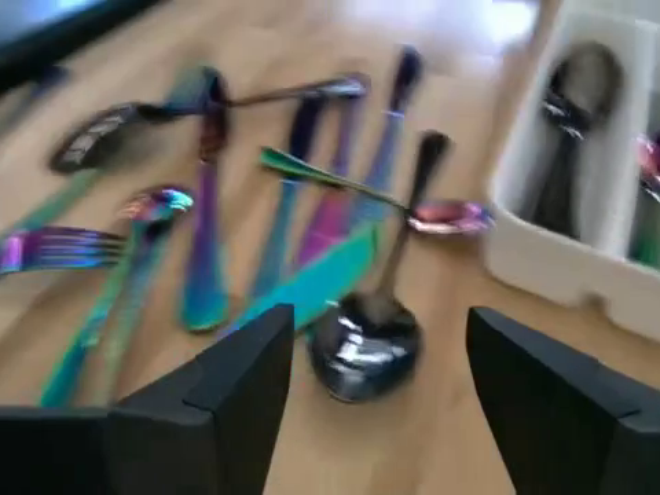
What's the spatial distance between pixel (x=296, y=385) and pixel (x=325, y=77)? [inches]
From pixel (x=296, y=385) to pixel (x=325, y=77) it is 9.7 inches.

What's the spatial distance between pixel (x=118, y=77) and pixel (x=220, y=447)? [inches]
From pixel (x=118, y=77) to pixel (x=220, y=447) it is 12.8 inches.

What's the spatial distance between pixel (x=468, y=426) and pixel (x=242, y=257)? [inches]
From pixel (x=468, y=426) to pixel (x=242, y=257) it is 4.8 inches.

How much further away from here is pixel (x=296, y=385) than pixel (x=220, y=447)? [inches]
Subtracting the depth of pixel (x=220, y=447) from that of pixel (x=296, y=385) gives 4.3 inches.

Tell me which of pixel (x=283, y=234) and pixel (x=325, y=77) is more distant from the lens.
In terms of distance to the camera, between pixel (x=283, y=234) and pixel (x=325, y=77) the larger belongs to pixel (x=325, y=77).

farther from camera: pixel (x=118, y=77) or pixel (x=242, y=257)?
Of pixel (x=118, y=77) and pixel (x=242, y=257), the more distant from the viewpoint is pixel (x=118, y=77).

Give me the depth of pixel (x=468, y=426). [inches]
The camera depth at pixel (x=468, y=426) is 6.5 inches.

